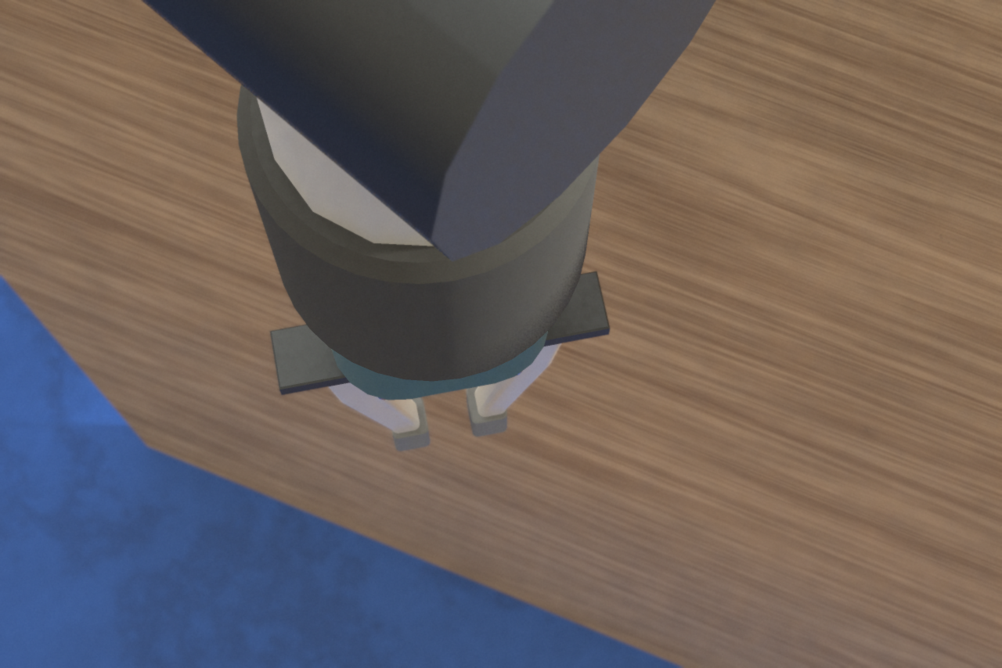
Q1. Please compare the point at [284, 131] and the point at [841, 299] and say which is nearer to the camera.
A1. The point at [284, 131]

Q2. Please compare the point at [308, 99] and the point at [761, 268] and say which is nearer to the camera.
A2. The point at [308, 99]

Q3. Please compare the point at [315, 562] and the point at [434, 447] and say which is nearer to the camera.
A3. The point at [434, 447]

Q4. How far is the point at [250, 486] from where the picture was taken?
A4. 149.7 cm

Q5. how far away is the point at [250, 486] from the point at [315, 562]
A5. 8.8 cm

